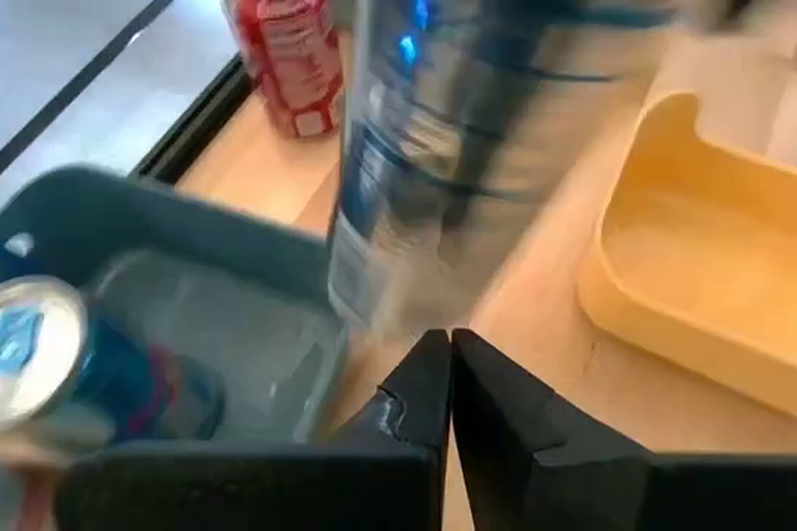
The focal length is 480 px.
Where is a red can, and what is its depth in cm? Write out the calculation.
Location: (291, 61)
Opposite edges: (247, 69), (343, 69)
Span in pixels = 343 - 247 = 96 px
Actual span ≈ 6.4 cm
Depth = focal length * actual span / span in pixels = 480 * 6.4 / 96 = 32.0 cm
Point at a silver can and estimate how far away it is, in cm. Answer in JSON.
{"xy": [25, 362], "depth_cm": 16.5}
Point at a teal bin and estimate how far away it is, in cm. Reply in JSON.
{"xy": [197, 251], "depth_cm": 31.1}
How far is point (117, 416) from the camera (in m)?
0.20
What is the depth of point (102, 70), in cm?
160.8
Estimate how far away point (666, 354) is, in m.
0.27
